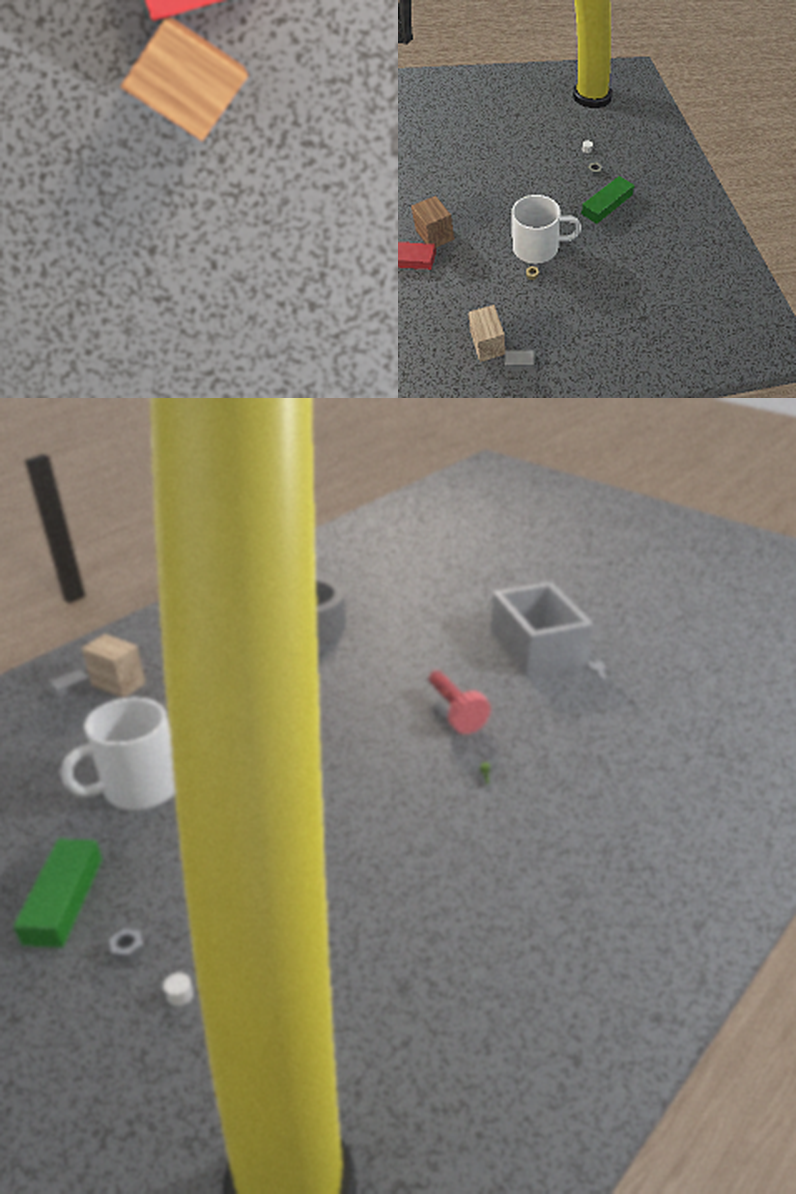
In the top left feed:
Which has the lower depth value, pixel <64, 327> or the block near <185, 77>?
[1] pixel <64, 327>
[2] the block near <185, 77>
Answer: 2
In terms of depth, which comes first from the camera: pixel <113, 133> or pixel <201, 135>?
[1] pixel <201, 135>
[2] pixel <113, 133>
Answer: 1
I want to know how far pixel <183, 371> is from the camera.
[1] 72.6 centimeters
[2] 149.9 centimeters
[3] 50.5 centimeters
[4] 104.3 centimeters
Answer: 3
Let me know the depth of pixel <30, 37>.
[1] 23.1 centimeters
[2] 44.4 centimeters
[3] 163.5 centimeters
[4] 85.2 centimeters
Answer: 2
